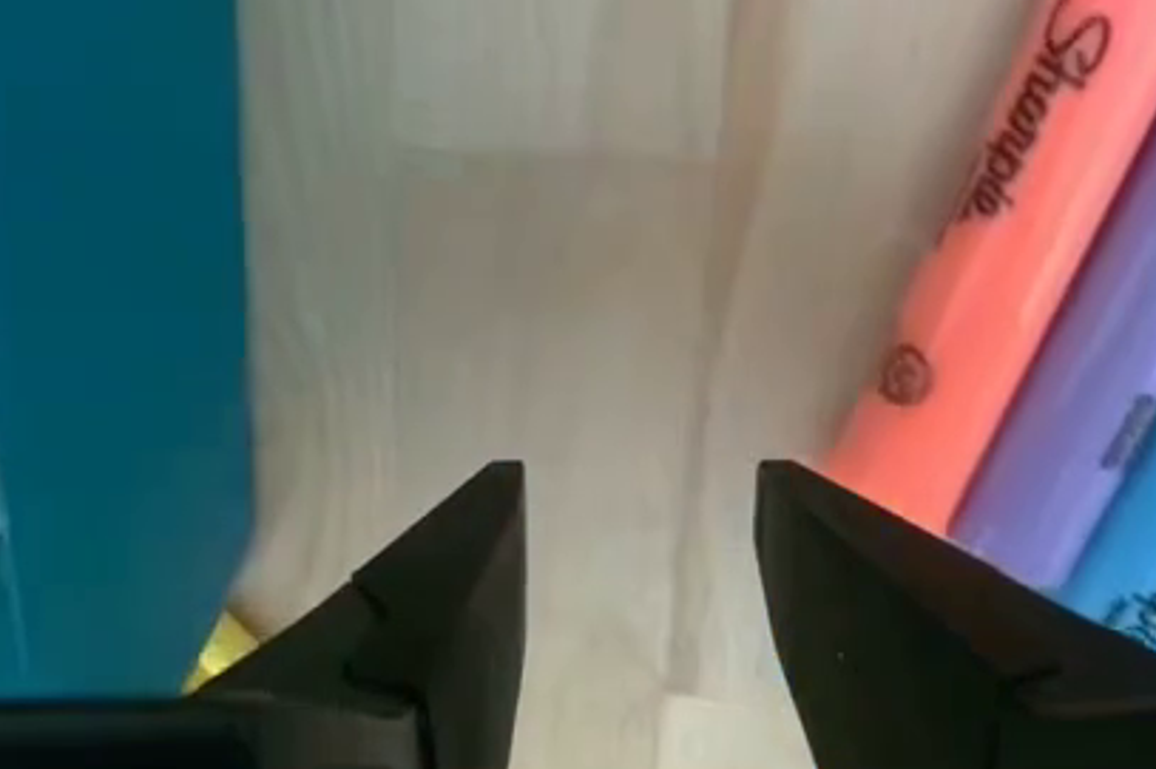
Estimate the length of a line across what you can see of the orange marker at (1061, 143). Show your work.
Actual size ≈ 1.7 cm
Edge pixels: (995, 111), (1122, 174)
Apparent size = √((1122 − 995)² + (174 − 111)²) = 142 px
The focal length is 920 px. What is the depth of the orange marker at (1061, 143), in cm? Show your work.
Depth = focal length × actual size ÷ apparent size = 920 × 1.7 ÷ 142 = 11.0 cm
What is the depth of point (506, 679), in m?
0.089
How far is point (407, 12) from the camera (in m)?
0.133
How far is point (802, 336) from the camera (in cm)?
14.2
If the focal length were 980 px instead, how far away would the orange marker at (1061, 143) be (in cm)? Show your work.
Depth = focal length × actual size ÷ apparent size = 980 × 1.7 ÷ 142 = 11.7 cm
